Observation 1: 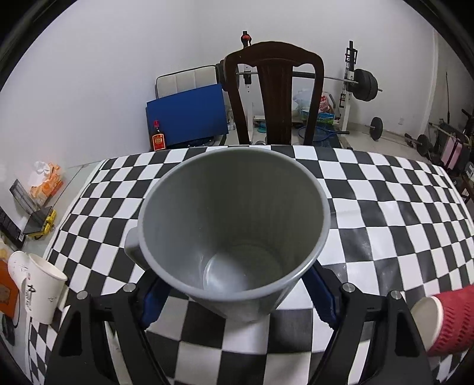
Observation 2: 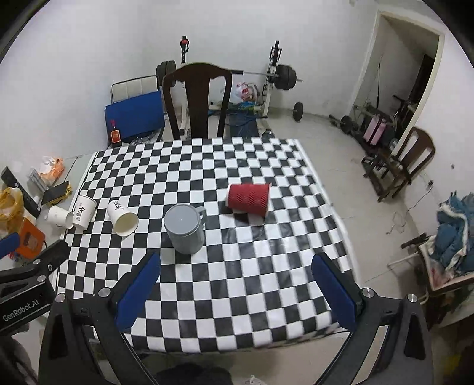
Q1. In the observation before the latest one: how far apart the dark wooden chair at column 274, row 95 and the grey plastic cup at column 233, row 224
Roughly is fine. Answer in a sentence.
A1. My estimate is 698 mm.

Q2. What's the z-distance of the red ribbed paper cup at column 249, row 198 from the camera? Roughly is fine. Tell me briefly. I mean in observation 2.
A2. Approximately 445 mm.

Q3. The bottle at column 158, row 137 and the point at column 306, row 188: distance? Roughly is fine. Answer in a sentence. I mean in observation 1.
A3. I'd say 962 mm.

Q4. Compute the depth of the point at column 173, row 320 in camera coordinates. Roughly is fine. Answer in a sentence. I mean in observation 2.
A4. That's 312 mm.

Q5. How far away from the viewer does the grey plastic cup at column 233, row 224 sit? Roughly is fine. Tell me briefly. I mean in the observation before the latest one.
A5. About 132 mm from the camera.

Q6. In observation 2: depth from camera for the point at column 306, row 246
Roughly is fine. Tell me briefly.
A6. 450 mm, roughly.

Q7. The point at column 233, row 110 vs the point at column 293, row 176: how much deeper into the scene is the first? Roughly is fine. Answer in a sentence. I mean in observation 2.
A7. The point at column 233, row 110 is 1272 mm farther back.

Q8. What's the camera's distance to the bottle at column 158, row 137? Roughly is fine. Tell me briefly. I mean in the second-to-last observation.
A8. About 862 mm.

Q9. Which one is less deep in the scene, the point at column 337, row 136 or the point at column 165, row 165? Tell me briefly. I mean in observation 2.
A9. Going with the point at column 165, row 165.

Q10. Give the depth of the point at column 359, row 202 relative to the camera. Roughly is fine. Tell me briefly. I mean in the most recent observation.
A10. Maybe 1523 mm.

